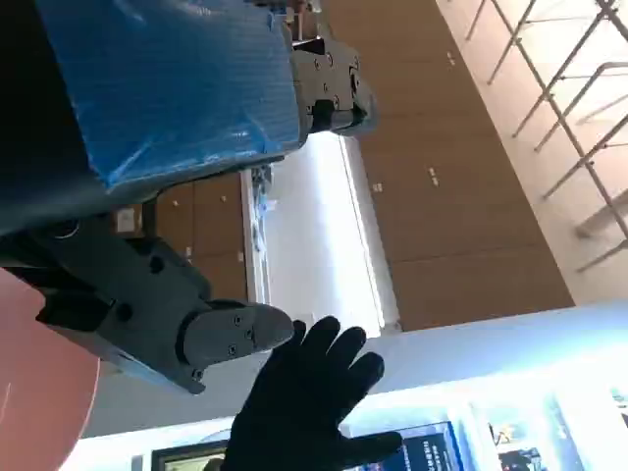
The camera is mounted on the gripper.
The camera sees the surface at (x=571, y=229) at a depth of 2.465 m.
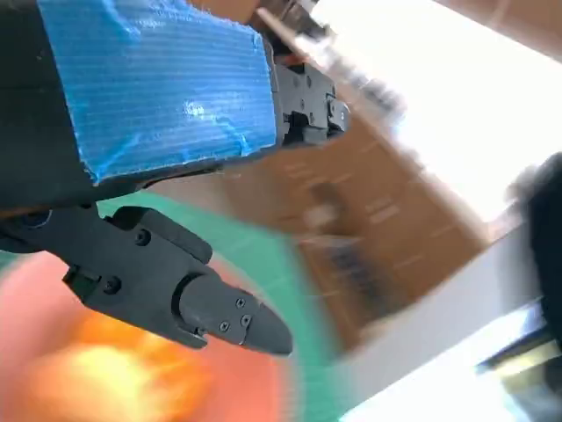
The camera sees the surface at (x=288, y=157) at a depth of 2.118 m.
